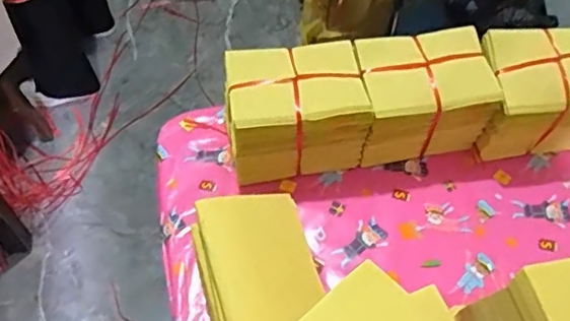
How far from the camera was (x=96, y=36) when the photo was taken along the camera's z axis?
1.808 metres

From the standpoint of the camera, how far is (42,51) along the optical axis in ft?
5.711

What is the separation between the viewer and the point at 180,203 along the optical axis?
29.19 inches

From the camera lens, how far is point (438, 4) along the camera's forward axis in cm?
134.6

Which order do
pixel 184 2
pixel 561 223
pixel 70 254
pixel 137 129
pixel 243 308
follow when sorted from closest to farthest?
pixel 243 308 < pixel 561 223 < pixel 70 254 < pixel 137 129 < pixel 184 2

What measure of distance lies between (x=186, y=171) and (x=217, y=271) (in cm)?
23.1

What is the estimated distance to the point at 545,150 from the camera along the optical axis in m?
0.788

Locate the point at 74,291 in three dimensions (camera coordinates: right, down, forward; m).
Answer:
(-0.533, 0.330, 1.439)

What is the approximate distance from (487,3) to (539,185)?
647 mm

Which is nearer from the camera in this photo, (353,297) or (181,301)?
(353,297)

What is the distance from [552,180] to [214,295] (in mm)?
498

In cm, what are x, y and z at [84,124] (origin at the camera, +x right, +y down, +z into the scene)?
(-59.6, -10.7, 169.2)

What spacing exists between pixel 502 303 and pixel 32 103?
59.45 inches

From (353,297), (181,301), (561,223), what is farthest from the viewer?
(561,223)

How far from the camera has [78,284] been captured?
1447 mm

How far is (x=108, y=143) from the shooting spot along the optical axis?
65.42 inches

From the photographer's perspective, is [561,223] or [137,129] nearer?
[561,223]

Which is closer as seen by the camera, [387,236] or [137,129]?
[387,236]

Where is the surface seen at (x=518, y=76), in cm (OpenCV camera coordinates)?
(28.8, -10.3, 70.1)

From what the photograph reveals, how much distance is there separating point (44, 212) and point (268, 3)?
38.56 inches

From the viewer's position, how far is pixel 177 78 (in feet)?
5.772

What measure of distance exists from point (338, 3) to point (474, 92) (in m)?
0.933

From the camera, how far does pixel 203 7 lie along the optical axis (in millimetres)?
1925
